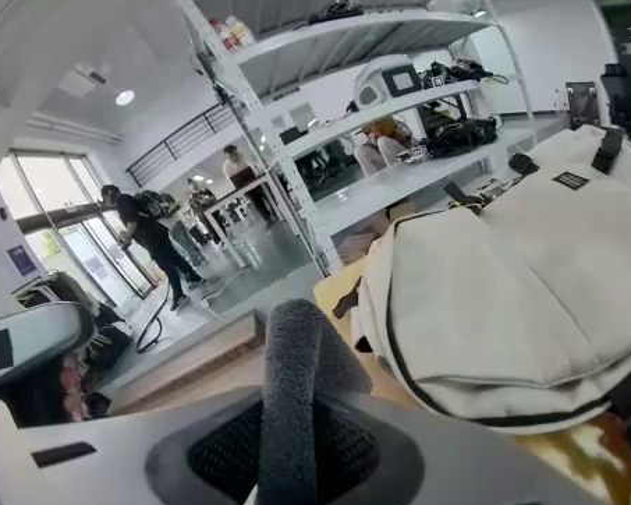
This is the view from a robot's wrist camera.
<question>the spot at (354, 166) or the dark grey cloth seen at (290, 437) nearer to camera</question>
<answer>the dark grey cloth seen at (290, 437)</answer>
<question>Report the depth difference of the spot at (233, 380) with respect to the spot at (460, 398).</question>
<answer>39.3 in</answer>
<question>Let me know the depth of the spot at (173, 353).</question>
<answer>58.3 in</answer>
